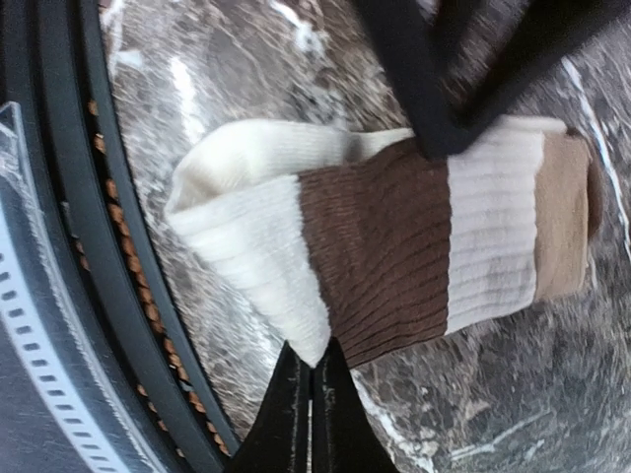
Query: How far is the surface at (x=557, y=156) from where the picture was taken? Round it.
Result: Approximately 11cm.
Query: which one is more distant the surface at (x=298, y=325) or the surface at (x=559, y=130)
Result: The surface at (x=559, y=130).
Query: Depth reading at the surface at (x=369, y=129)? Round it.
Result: Approximately 12cm.
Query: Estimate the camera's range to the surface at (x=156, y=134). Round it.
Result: Approximately 13cm.
